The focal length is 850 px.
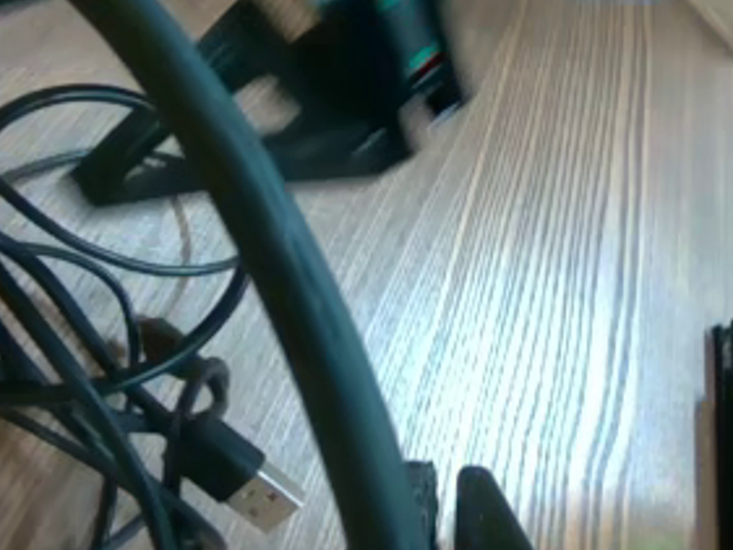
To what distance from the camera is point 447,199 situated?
432 mm

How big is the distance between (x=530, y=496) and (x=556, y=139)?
235 millimetres

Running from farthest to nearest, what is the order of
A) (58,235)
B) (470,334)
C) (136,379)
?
(470,334) > (58,235) > (136,379)

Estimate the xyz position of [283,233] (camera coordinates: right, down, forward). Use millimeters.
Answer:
(-7, -3, 69)

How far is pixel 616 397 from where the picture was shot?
1.508 feet

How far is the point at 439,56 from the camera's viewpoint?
20.1cm

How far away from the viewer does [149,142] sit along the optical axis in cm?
23.1

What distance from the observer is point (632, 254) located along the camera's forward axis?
20.85 inches

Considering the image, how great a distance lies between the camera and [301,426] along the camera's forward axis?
1.070ft

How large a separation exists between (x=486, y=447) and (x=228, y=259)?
14.5cm

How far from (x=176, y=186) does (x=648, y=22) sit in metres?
0.58

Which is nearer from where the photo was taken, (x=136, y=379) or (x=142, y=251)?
(x=136, y=379)

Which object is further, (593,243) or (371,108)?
(593,243)

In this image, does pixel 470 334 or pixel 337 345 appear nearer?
pixel 337 345

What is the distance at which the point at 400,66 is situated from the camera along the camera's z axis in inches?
7.73

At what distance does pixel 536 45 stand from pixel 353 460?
1.730 ft

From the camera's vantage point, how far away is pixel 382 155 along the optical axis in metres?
0.22

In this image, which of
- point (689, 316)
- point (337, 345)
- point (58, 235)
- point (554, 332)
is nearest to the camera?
point (337, 345)

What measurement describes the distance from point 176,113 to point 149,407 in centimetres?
22.4

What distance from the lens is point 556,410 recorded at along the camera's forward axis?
0.42 meters

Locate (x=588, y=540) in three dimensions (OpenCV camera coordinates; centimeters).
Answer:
(10.5, 12.5, 40.1)

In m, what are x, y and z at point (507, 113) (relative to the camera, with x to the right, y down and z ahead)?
(0.085, -0.097, 0.497)

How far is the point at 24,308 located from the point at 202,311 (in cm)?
7.6
